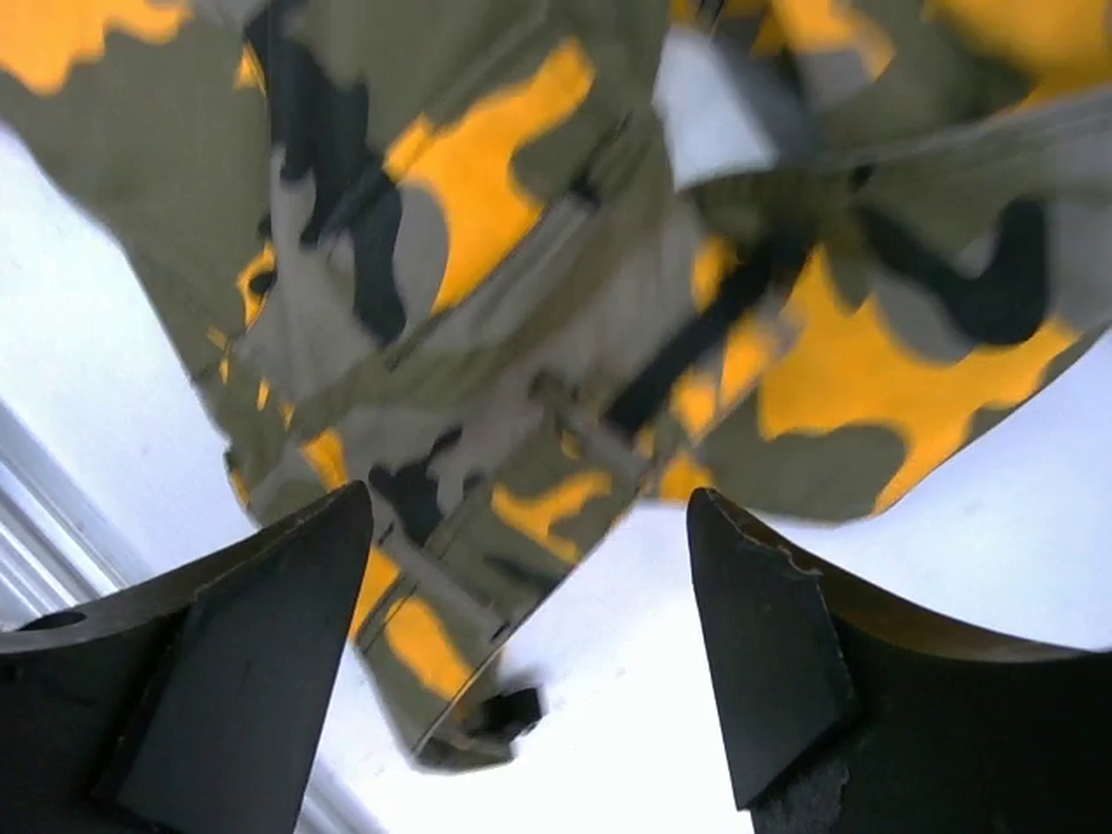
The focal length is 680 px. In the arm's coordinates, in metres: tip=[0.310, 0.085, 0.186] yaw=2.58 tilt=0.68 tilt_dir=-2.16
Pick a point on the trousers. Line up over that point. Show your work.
Trousers: at (523, 209)
Where the gripper would land: (533, 414)
Error right in the picture: about -0.004 m
Error up in the picture: about 0.073 m
Picture right, in the arm's axes = (cos(yaw), sin(yaw)) = (cos(2.58), sin(2.58)) = (-0.846, 0.533)
Picture up, in the arm's axes = (-sin(yaw), cos(yaw)) = (-0.533, -0.846)
Move = error right * picture right + error up * picture up = -0.004 * (-0.846, 0.533) + 0.073 * (-0.533, -0.846) = (-0.036, -0.064) m
Goal = tip + move = (0.310, 0.085) + (-0.036, -0.064) = (0.274, 0.021) m
Distance to move = sqrt((-0.036)^2 + (-0.064)^2) = 0.073 m
Lined up to begin with (within 0.02 m)? 0.073 >= 0.02, so no
